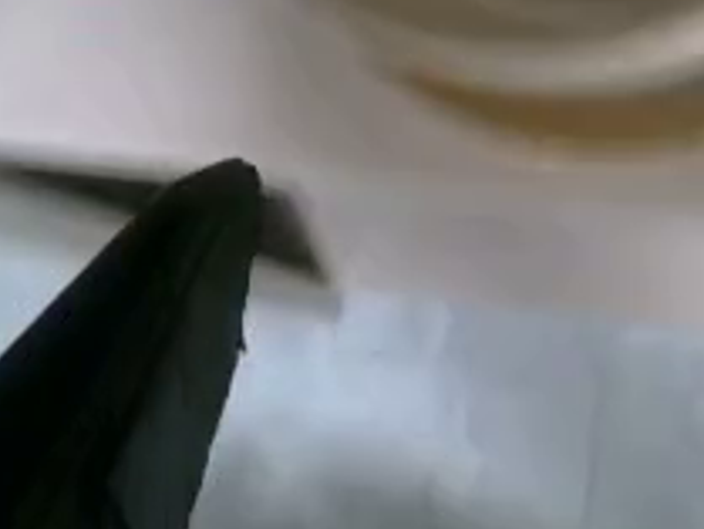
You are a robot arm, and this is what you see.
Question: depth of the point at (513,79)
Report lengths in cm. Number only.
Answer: 23.0

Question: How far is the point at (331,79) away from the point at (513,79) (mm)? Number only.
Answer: 50

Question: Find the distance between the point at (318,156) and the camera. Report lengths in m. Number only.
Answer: 0.261

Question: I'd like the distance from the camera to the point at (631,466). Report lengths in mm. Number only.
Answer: 621

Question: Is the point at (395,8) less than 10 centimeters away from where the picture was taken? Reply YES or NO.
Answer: NO.

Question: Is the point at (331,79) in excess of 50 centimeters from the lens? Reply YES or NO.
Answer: NO.

